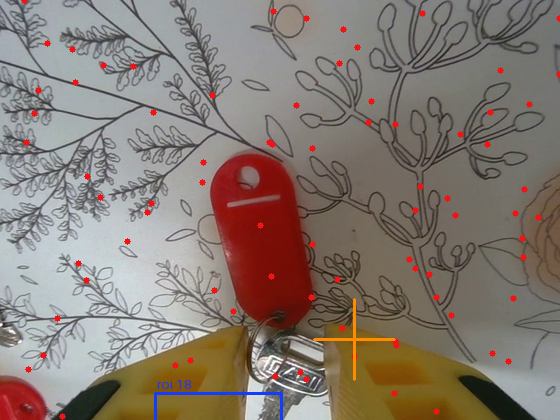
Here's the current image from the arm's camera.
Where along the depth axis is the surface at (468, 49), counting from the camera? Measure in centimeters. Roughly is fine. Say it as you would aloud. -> Seven centimetres.
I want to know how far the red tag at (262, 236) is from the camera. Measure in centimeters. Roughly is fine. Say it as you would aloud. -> Nine centimetres.
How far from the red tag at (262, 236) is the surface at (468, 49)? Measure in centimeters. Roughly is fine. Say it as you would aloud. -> Six centimetres.
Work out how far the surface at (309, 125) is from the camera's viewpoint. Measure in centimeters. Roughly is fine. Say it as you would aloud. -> Eight centimetres.
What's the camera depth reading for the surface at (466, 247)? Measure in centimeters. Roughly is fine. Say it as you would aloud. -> Nine centimetres.
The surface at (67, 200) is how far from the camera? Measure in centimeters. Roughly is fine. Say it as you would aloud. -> Ten centimetres.
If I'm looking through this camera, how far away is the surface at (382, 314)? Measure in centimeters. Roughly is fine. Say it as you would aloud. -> Nine centimetres.
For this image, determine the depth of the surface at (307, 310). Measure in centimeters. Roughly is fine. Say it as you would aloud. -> Ten centimetres.
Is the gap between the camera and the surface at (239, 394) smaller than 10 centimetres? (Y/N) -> Y.
